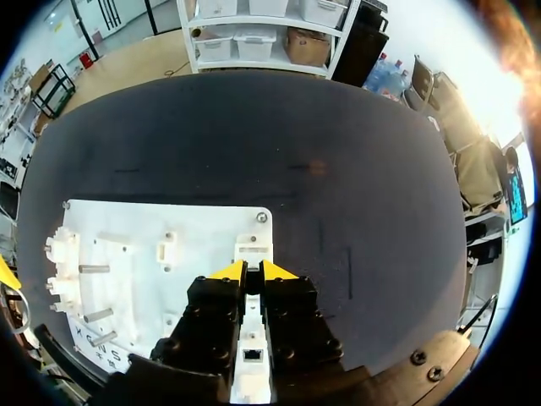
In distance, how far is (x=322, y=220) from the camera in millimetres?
165

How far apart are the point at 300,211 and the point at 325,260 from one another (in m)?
0.052

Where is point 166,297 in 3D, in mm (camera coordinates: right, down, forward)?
(-86, 92, 130)

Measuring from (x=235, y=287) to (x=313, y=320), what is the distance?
3.8 centimetres

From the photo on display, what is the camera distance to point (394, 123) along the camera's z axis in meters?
0.223

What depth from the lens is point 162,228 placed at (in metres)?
0.150

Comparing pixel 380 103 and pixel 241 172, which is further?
pixel 380 103

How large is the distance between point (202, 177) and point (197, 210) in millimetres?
35

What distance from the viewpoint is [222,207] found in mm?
160

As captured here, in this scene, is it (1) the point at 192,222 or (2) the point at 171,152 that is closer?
(1) the point at 192,222

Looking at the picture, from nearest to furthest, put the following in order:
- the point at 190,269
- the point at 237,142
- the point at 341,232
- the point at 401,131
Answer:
the point at 190,269 < the point at 341,232 < the point at 237,142 < the point at 401,131

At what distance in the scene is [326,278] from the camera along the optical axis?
148 mm

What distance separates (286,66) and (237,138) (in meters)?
1.293

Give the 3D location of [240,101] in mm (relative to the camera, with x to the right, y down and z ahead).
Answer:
(-26, -126, 208)

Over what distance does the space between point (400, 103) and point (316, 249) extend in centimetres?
35.7

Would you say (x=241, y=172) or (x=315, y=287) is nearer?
(x=315, y=287)

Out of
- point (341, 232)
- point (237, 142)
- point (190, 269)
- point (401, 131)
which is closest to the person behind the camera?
point (190, 269)

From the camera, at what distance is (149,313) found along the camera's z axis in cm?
12.2

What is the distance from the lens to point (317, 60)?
1.019 metres

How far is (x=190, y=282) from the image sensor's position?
13.7cm

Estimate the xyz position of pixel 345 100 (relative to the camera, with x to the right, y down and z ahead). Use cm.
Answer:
(13.2, -15.1, 22.5)

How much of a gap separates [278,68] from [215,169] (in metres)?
1.365

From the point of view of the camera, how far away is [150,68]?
117.2 cm
